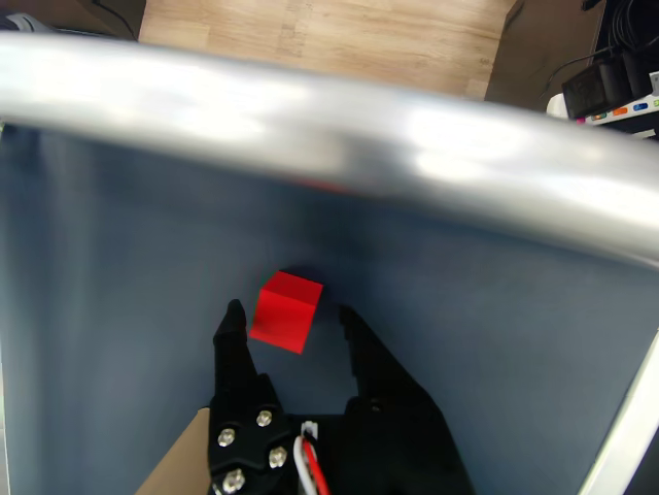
Query: What's the red cube's width? Give it in mm. Leave out the unit.
Result: 29
Query: Estimate how far from the lens the red cube is. Give it in mm. Leave out the unit.
Result: 126
